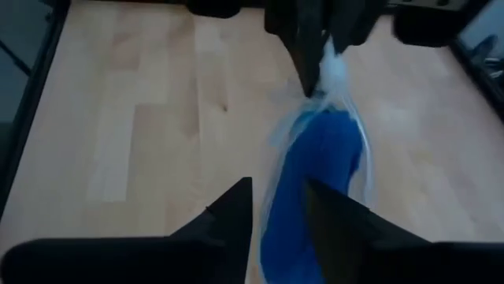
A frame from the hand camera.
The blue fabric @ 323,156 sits 2.4 cm from the gripper's fingertips.
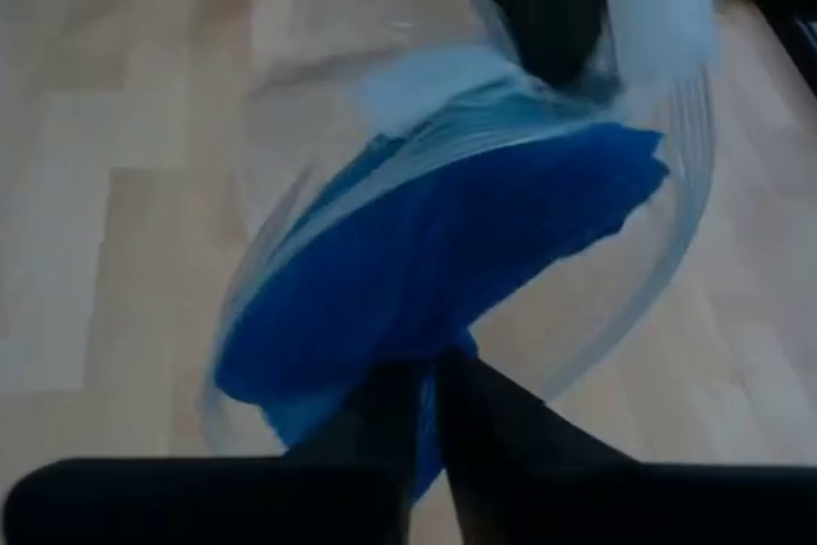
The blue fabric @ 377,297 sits 2.1 cm from the gripper's fingertips.
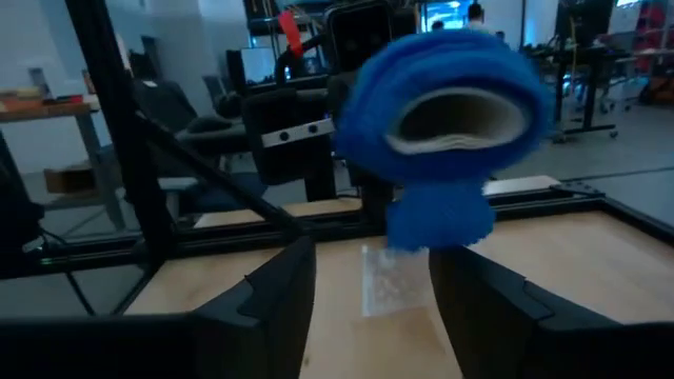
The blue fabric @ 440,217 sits 2.9 cm from the gripper's fingertips.
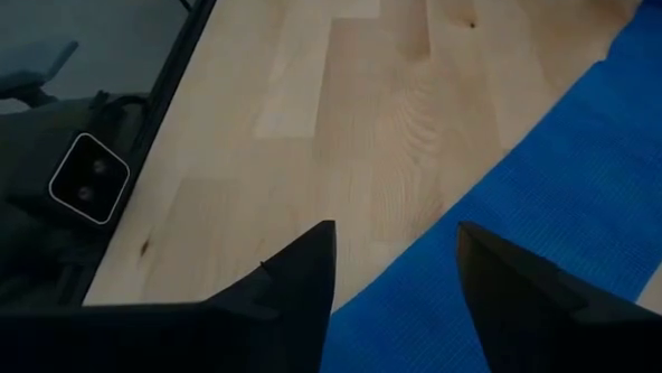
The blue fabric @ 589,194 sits 17.1 cm from the gripper's fingertips.
